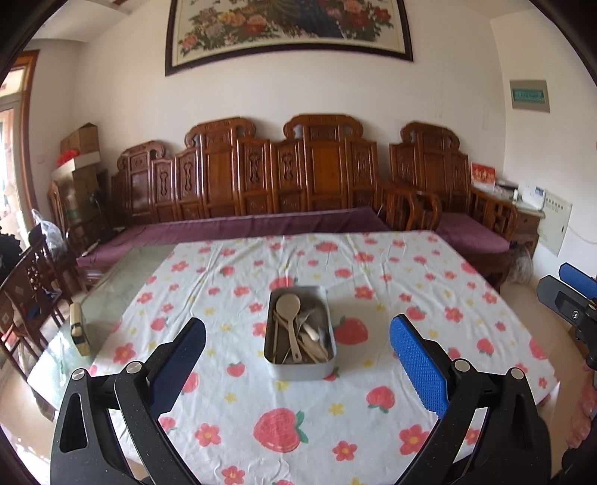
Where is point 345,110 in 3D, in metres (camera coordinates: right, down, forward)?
(0.318, -0.960, 1.294)

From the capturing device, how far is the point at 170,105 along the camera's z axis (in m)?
1.235

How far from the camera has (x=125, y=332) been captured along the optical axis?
1.441ft

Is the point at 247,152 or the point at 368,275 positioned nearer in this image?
the point at 368,275

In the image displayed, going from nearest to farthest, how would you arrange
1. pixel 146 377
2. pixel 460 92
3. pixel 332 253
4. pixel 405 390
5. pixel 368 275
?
pixel 146 377 < pixel 405 390 < pixel 368 275 < pixel 332 253 < pixel 460 92

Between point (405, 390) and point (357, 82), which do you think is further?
point (357, 82)

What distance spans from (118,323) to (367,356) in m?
0.627

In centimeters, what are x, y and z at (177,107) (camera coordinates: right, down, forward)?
(-87.8, -106.5, 124.9)

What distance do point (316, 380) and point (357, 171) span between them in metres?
1.339

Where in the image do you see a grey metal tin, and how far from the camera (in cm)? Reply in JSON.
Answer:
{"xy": [301, 368], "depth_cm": 33.5}

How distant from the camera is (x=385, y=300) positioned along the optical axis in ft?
1.747

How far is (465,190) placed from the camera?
1.377 metres

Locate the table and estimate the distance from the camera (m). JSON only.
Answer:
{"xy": [410, 269], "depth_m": 0.645}

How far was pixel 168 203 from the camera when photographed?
146.3 centimetres

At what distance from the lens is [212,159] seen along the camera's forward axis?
4.556 feet

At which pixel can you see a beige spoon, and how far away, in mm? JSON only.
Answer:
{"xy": [288, 306], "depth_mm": 500}

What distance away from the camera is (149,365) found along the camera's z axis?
67 mm

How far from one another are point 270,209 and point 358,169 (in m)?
0.638

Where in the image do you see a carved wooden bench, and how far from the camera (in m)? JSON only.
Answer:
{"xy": [298, 178], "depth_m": 1.423}

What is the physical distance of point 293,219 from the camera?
52.86 inches

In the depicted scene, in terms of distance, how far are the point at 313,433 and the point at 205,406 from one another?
0.184 m
